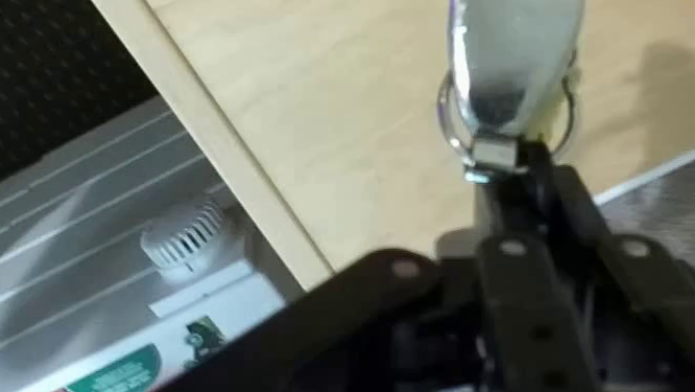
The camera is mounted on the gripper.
Estimate depth: the keys at (x=518, y=24). Use a full sentence.
The distance between the lens and the keys at (x=518, y=24) is 6.4 in.
Has the surface at (x=85, y=201) got more than 70 in of space between it and the camera?
no
What depth would a depth sensor at the camera report for the surface at (x=634, y=338)? Use a full sentence.
The surface at (x=634, y=338) appears at a camera distance of 4.5 in.
In this picture, how far from the camera is the surface at (x=212, y=35)? Use a full sentence.
The surface at (x=212, y=35) sits 13.9 in from the camera.
From this vantage point, how far off is the surface at (x=42, y=344)? Use a full sentence.
The surface at (x=42, y=344) sits 24.1 in from the camera.
